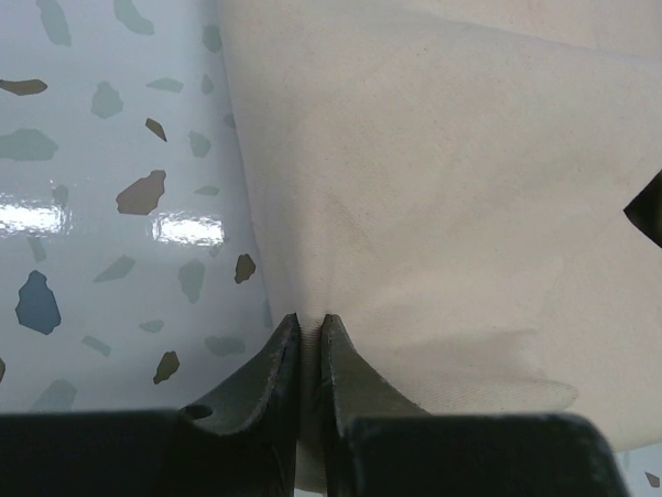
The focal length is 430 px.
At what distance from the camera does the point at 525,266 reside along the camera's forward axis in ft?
0.724

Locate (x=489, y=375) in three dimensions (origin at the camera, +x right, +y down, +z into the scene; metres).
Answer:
(0.075, 0.060, 0.200)

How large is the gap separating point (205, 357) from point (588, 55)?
0.240m

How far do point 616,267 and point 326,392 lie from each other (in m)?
0.236

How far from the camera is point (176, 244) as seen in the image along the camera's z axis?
0.170 meters

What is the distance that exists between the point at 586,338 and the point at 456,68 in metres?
0.163

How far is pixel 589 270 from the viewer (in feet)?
0.797

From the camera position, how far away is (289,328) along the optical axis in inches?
5.01

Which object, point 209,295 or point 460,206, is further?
point 460,206

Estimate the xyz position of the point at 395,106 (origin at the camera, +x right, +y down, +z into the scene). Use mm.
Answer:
(28, -60, 182)

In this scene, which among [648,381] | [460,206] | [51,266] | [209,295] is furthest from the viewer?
[648,381]

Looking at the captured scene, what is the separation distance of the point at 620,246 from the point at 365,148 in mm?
181

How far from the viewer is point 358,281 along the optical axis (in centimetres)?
17.5

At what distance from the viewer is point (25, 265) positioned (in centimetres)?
14.9

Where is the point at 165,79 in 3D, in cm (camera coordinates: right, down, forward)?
(-6.7, -6.8, 17.4)

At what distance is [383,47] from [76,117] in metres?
0.124

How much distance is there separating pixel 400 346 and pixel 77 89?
16.3cm

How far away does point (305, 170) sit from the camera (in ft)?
0.541

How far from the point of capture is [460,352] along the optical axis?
199mm

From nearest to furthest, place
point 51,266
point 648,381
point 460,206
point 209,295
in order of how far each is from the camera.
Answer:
point 51,266 → point 209,295 → point 460,206 → point 648,381

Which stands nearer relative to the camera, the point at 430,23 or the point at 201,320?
the point at 201,320

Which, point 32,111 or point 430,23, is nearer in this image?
point 32,111

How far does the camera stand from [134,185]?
166 mm
